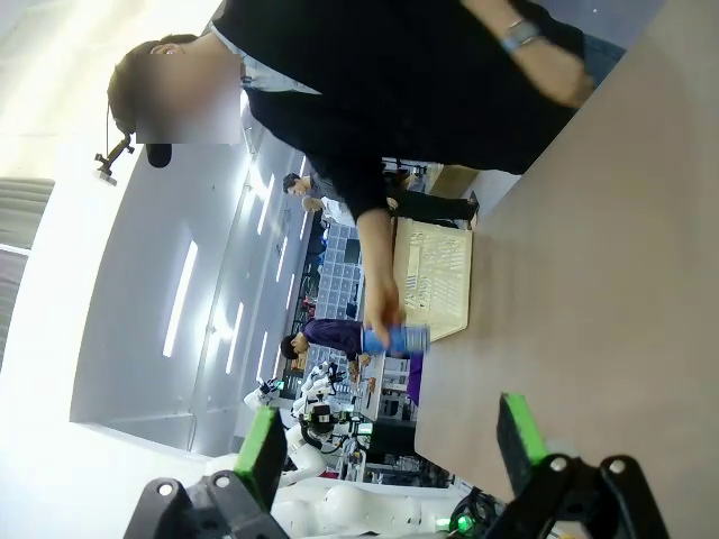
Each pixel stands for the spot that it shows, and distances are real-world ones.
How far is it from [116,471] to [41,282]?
1216 mm

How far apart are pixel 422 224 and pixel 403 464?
2.989 metres

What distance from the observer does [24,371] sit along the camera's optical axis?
69.07 inches

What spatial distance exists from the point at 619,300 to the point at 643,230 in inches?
3.39

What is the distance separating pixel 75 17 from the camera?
7.243 ft

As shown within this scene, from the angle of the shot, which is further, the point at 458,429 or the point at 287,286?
the point at 287,286

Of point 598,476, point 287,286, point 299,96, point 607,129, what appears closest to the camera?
point 598,476

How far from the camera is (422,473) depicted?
122.66 inches

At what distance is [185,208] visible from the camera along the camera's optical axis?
9.710ft

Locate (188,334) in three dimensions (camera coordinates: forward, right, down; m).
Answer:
(3.369, -1.535, 0.499)

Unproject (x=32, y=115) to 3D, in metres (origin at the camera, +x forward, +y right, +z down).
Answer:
(2.108, -2.442, -1.213)

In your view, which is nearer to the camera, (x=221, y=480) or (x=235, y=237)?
(x=221, y=480)

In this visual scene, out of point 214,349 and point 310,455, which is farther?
point 214,349

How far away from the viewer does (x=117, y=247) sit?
7.029ft

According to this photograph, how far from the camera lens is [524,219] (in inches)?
27.82

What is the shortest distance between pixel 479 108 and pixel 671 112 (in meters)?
0.402

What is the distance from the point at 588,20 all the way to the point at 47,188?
353.6 cm

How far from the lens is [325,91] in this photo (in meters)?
0.666

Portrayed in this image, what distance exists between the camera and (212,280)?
12.429 feet

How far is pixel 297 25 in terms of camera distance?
0.572m

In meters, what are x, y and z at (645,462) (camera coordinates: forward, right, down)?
(0.301, 0.284, 0.183)

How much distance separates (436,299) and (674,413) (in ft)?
2.187

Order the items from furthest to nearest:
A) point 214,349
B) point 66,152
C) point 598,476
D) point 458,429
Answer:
point 214,349
point 66,152
point 458,429
point 598,476
